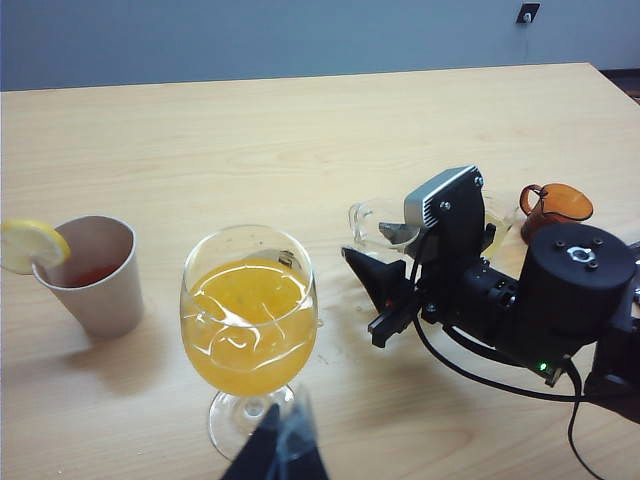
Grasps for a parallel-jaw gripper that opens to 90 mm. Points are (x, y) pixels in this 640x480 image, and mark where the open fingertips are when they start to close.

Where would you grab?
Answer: [[168, 329], [328, 318]]

